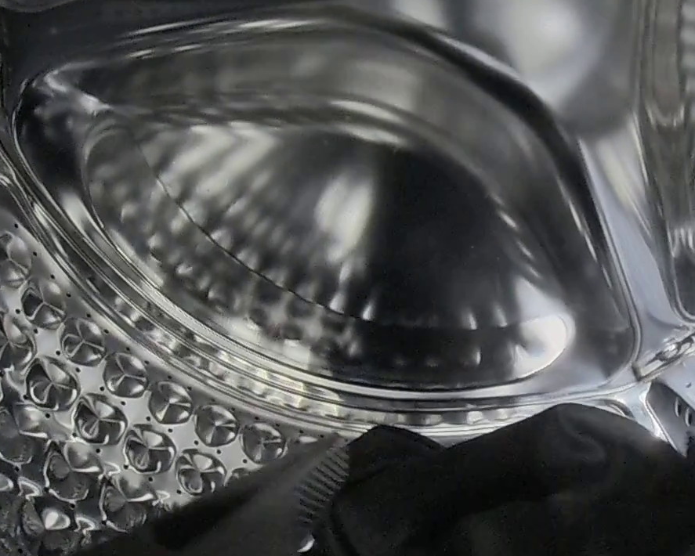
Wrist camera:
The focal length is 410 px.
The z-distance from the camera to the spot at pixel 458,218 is eighteen centimetres.
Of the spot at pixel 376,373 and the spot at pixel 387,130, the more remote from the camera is the spot at pixel 376,373.
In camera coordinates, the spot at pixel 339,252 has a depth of twenty-one centimetres.
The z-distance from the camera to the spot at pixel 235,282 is twenty-three centimetres.
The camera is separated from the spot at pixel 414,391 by twenty-five centimetres.
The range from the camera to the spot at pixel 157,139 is eighteen centimetres.
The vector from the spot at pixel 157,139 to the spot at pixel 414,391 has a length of nineteen centimetres.
